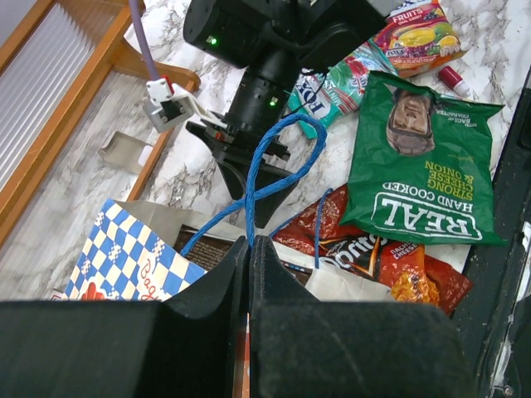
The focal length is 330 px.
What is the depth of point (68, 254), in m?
0.474
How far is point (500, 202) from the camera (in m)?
0.444
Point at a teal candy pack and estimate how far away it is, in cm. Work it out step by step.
Location: (340, 97)
Endpoints: (300, 109), (386, 59)
Apparent span = √((386 − 300)² + (109 − 59)²) = 99 px
Real span ≈ 15.0 cm
Distance = focal length × real span / apparent span = 330 × 15.0 / 99 = 50.0 cm
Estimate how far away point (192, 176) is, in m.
0.501
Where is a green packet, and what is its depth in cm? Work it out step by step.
Location: (419, 184)
Endpoints: (354, 150), (489, 173)
Apparent span = √((489 − 354)² + (173 − 150)²) = 137 px
Real span ≈ 18.7 cm
Distance = focal length × real span / apparent span = 330 × 18.7 / 137 = 45.0 cm
